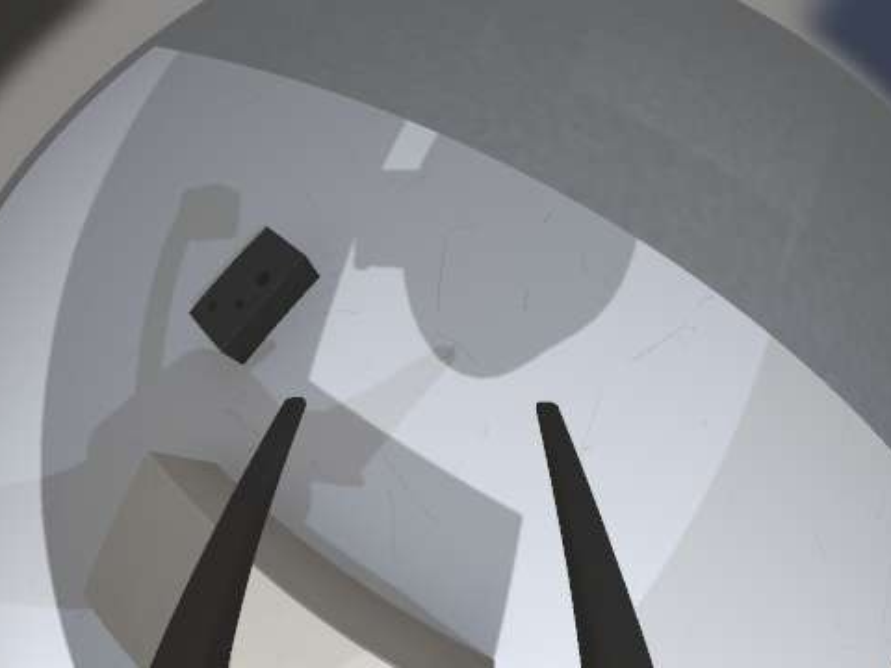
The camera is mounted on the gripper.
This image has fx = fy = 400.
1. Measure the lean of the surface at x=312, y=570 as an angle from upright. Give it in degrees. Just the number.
0
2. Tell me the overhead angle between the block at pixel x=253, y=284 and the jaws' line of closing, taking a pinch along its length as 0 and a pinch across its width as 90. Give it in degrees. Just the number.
53
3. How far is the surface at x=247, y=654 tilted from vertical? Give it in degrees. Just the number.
90
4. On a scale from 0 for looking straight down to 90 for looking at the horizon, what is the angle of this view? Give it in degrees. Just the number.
22
